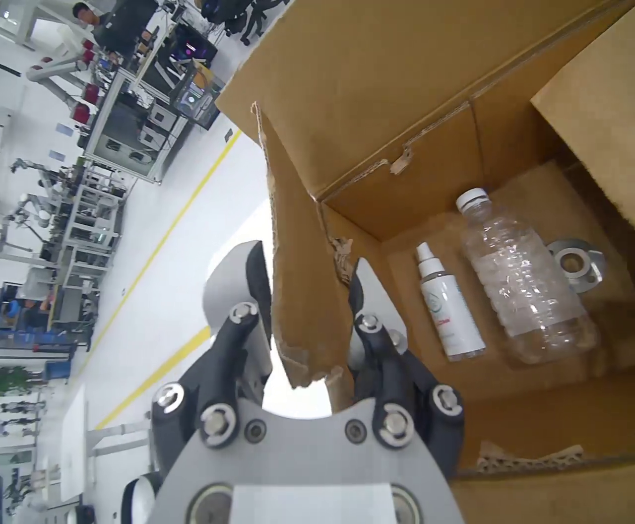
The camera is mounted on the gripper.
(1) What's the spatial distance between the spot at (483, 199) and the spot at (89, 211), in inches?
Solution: roughly 218.2 inches
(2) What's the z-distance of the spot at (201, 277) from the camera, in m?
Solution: roughly 1.905 meters
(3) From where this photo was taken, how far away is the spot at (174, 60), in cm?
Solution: roughly 236.3 centimeters
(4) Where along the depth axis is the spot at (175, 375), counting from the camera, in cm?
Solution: roughly 180.7 centimeters
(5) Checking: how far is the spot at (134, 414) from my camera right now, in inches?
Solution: roughly 85.0 inches
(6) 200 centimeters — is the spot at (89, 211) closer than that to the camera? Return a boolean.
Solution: false
